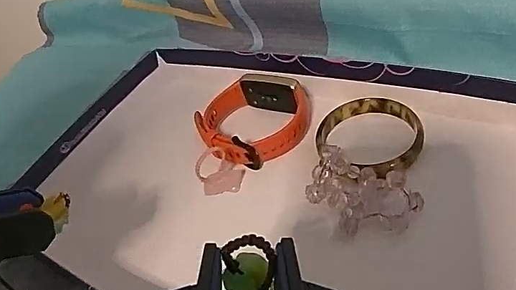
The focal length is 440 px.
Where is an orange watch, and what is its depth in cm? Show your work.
Pixel: (271, 94)
Edge pixels: (214, 151), (302, 87)
Size in the image = √((302 - 214)² + (151 - 87)²) = 109 px
Actual size ≈ 6.5 cm
Distance = focal length × actual size / size in the image = 440 × 6.5 / 109 = 26.2 cm
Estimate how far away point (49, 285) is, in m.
0.233
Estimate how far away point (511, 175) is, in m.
0.197
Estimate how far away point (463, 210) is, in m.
0.193
